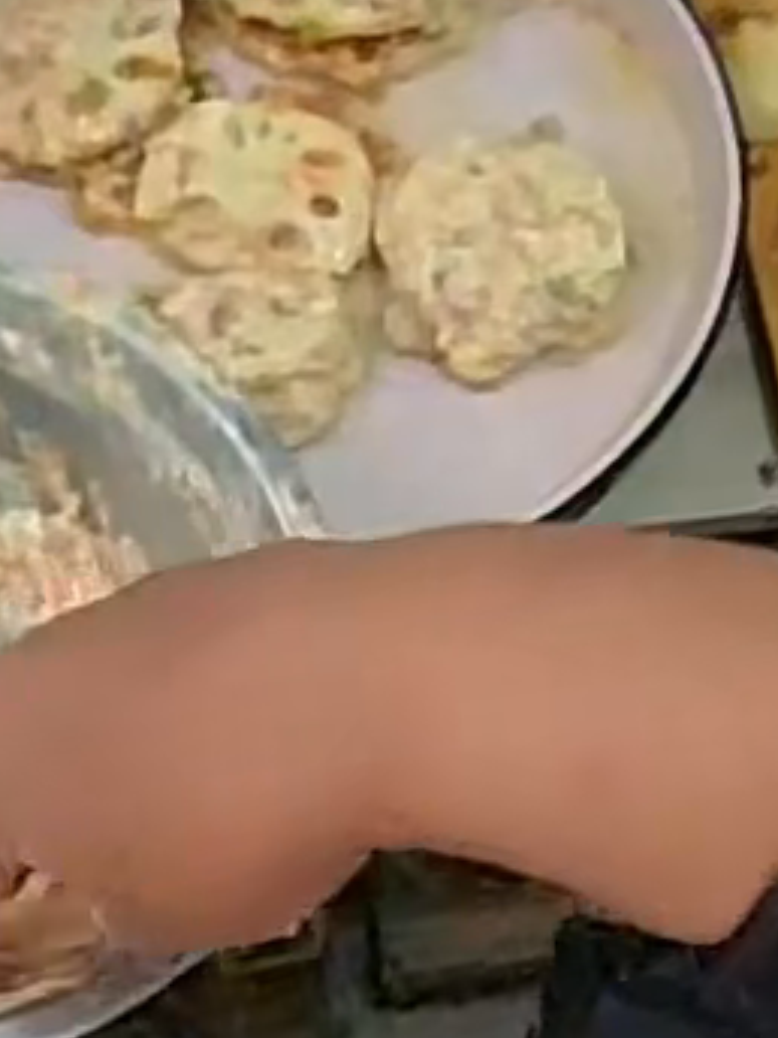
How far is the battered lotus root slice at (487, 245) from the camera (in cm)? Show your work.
Endpoints: (498, 139), (498, 386)
Actual size ≈ 7.6 cm
Size in pixels = 386 - 139 = 247 px
Focal length ≈ 1770 px
Depth = focal length × actual size / size in pixels = 1770 × 7.6 / 247 = 54.5 cm
